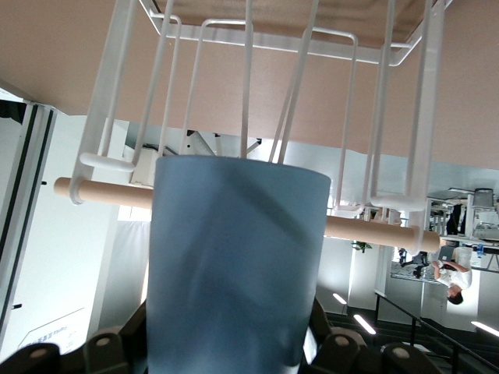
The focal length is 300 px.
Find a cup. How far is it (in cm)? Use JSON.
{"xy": [234, 266], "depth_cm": 9.3}
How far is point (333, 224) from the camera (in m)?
0.19
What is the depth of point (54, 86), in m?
0.48
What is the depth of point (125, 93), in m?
0.47
